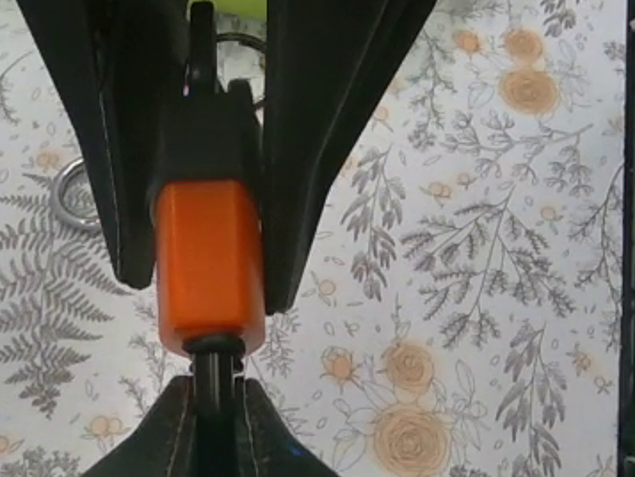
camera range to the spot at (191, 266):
12.4 centimeters.
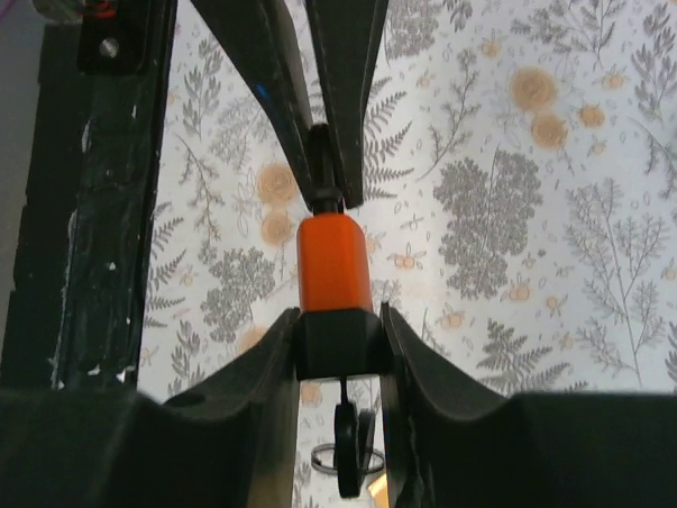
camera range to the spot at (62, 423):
3.3 centimeters.
